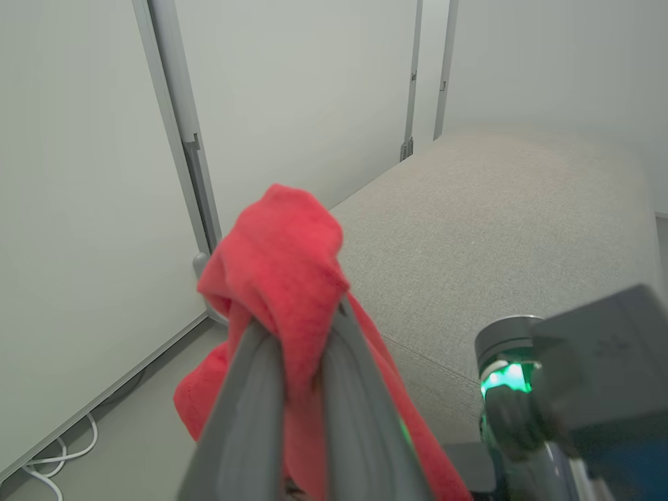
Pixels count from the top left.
- From this vantage point, how far off is pixel x=550, y=255?
- 50.4 cm
- From the camera's viewpoint, is pixel x=437, y=161 closer in than pixel x=463, y=291?
- no
- Does the gap between the lens and pixel x=497, y=72 exceed 300 cm?
- no
- I want to know how far pixel x=590, y=102 is from the camera.
- 110.4 cm
- Distance of pixel x=435, y=30 from the lens?
- 125.8 cm
- Find the distance between pixel x=89, y=44 and the camera.
- 47.0 cm
- how far is pixel x=89, y=44 from pixel x=463, y=291 in real life
- 65.2 cm
